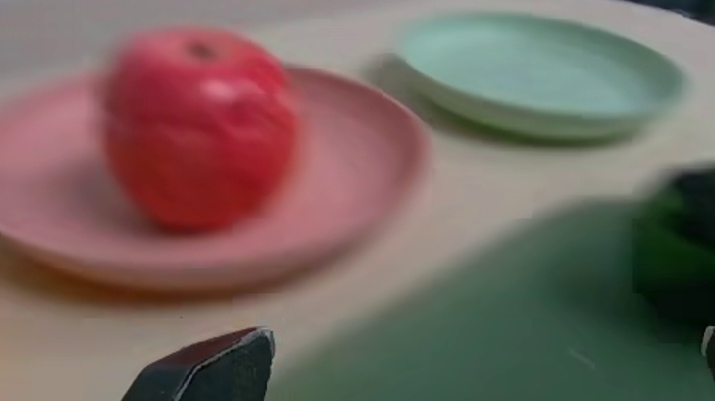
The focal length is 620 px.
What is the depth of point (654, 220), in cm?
20.7
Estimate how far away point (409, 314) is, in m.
0.225
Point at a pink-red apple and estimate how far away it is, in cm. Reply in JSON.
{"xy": [199, 99], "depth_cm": 21.2}
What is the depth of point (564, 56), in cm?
46.3
